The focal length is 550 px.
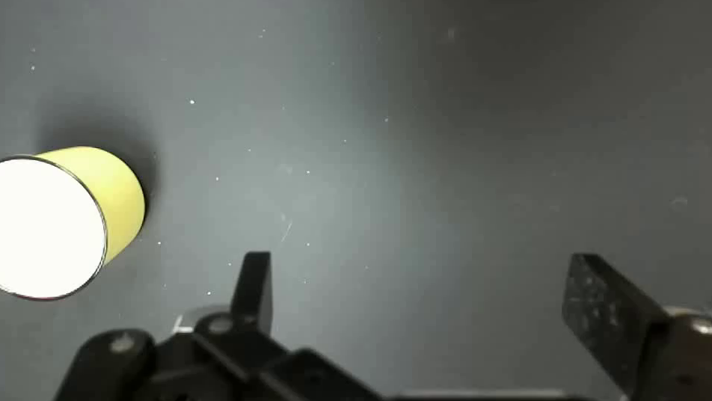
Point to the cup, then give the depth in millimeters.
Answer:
(50, 224), 335 millimeters

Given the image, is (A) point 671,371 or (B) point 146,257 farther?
(B) point 146,257

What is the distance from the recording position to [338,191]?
42.2 cm

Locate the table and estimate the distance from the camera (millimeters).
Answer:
[361,123], 410 millimeters

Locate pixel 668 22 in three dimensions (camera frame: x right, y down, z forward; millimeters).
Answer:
(216, -123, 397)

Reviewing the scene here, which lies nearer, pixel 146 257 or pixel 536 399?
pixel 536 399

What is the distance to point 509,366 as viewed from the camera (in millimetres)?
459

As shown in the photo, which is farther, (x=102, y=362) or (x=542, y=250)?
(x=542, y=250)

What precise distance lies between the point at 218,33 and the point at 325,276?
0.202 m

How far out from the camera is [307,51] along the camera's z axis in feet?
1.304

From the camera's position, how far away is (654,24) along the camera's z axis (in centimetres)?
39.7

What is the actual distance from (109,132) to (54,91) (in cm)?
5.0

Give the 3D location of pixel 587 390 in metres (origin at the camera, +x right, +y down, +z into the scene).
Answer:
(0.190, 0.158, 0.465)

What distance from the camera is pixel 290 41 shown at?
39.5 cm

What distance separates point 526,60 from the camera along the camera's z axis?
1.317 feet

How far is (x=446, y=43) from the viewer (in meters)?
0.398

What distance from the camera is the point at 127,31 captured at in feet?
1.285

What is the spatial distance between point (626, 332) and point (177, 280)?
1.218 feet

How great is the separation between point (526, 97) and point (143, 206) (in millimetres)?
299
